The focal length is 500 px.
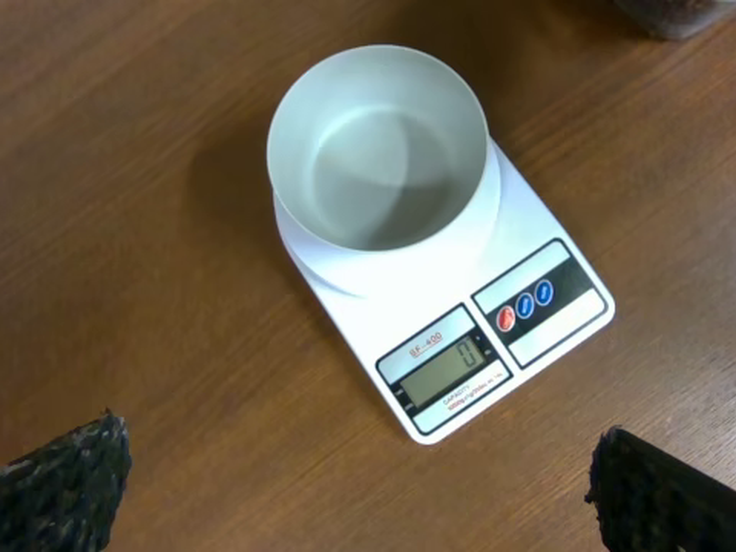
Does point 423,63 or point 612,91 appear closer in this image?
point 423,63

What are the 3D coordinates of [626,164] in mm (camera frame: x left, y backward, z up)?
(-177, -339, 76)

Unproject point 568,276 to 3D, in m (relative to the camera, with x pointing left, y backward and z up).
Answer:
(-0.125, -0.311, -0.001)

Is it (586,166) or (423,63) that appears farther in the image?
(586,166)

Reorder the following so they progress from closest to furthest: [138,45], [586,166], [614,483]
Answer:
1. [614,483]
2. [586,166]
3. [138,45]

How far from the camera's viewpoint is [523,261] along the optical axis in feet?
1.03

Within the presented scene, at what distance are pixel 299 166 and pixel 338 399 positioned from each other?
15.2cm

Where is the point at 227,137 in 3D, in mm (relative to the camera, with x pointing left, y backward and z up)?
(105, -373, 104)

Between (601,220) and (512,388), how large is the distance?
0.13 metres

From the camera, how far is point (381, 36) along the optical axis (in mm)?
377

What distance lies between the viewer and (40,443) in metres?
0.34

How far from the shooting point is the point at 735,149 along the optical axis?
0.33 meters

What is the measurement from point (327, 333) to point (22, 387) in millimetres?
223

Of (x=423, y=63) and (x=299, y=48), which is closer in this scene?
(x=423, y=63)

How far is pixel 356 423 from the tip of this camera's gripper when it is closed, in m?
0.24

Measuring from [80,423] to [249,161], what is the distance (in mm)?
219

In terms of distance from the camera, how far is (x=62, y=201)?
0.38m

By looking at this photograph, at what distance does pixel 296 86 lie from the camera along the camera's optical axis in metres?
0.28

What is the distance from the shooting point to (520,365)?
12.12 inches

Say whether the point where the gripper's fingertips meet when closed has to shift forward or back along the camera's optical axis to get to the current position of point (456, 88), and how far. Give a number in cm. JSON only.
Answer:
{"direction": "forward", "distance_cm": 17.9}

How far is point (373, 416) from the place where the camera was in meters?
0.33

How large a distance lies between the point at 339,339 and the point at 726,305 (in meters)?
0.25

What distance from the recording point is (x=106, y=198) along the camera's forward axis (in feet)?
1.23

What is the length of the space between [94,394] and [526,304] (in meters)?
0.30

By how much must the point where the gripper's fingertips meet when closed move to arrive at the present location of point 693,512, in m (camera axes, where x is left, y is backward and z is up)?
(-0.048, 0.025, 0.000)

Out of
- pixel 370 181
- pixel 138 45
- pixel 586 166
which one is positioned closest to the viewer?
pixel 370 181

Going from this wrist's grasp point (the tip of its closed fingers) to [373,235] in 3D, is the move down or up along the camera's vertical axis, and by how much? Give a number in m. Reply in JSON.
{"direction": "up", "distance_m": 0.058}
